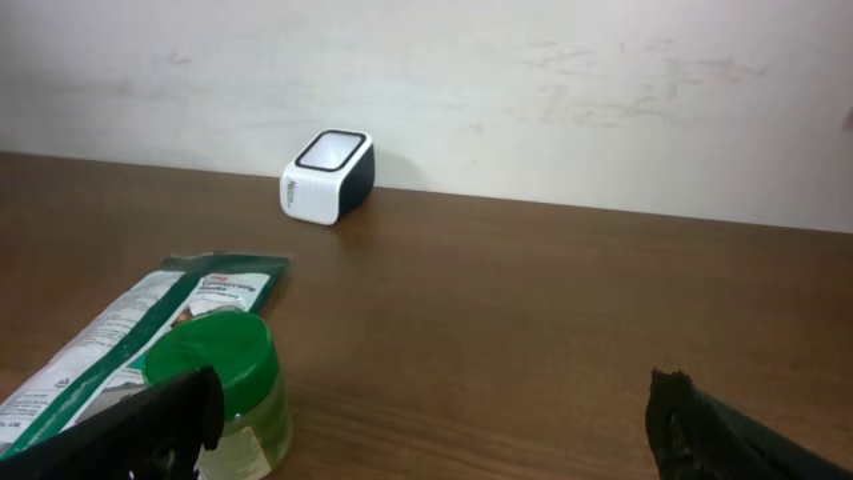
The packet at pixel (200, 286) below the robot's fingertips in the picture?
No.
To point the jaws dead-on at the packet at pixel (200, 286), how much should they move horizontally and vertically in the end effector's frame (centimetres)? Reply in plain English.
The sideways and vertical offset from the gripper's axis to the packet at pixel (200, 286) is 20.8 centimetres left and 13.4 centimetres down.
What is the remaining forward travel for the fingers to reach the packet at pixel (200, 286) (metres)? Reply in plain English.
The forward offset of the packet at pixel (200, 286) from the gripper's fingertips along the tool axis is 0.271 metres.
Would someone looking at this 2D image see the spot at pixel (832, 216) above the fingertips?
Yes.
